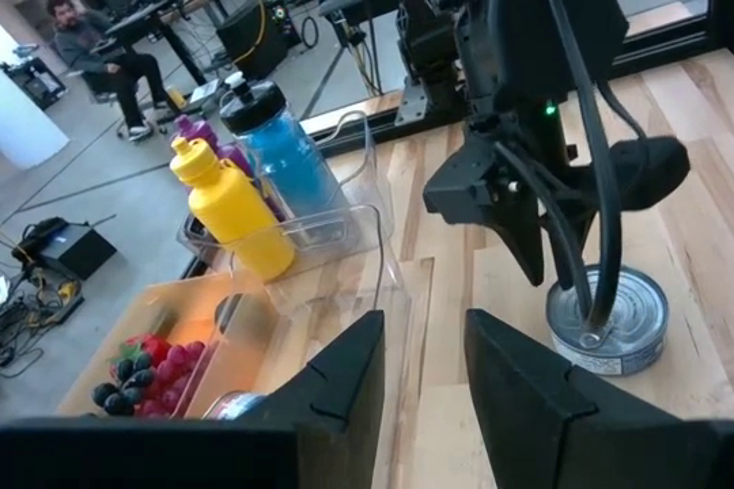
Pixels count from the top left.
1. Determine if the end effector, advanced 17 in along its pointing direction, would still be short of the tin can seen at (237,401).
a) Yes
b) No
b
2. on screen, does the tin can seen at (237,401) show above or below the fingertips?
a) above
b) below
b
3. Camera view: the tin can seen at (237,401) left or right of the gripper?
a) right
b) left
b
